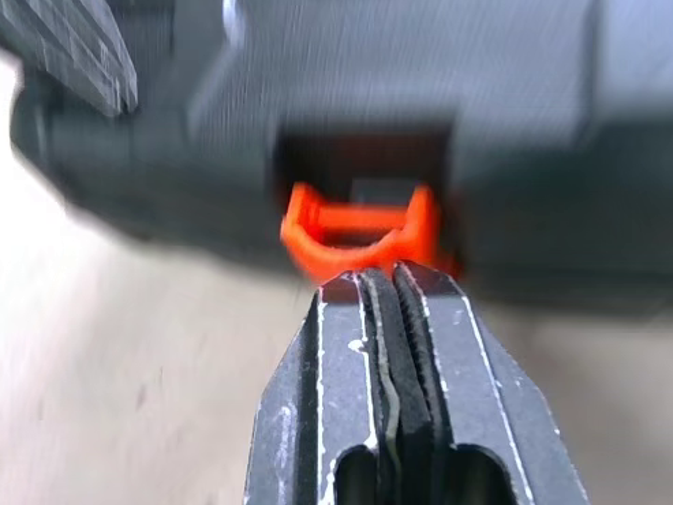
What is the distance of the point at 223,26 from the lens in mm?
130

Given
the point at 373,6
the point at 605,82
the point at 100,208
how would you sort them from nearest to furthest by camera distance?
the point at 605,82
the point at 373,6
the point at 100,208

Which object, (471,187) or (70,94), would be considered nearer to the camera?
(471,187)

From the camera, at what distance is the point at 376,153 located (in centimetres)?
10.5

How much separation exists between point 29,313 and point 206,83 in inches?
4.90

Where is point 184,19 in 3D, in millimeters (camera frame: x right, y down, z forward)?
(-40, -61, 137)

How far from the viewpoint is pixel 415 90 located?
0.327ft

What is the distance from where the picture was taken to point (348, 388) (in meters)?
0.06

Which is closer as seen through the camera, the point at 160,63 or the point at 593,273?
the point at 593,273

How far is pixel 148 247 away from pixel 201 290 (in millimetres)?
32

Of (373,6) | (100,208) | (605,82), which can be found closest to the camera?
(605,82)

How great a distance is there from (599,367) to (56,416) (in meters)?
0.15

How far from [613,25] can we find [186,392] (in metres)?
0.14

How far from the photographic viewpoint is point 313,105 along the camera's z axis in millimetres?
107

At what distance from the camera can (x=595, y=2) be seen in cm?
9.2

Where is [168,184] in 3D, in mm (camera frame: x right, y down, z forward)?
(-40, -16, 127)

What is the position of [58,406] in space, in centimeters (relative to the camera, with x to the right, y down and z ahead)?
(-8.8, 4.9, 17.0)

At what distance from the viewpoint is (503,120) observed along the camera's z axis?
9.1cm

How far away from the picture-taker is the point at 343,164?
0.359 ft

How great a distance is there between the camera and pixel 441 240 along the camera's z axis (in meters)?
0.11

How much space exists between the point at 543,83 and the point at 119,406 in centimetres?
14.5

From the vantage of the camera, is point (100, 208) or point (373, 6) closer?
point (373, 6)
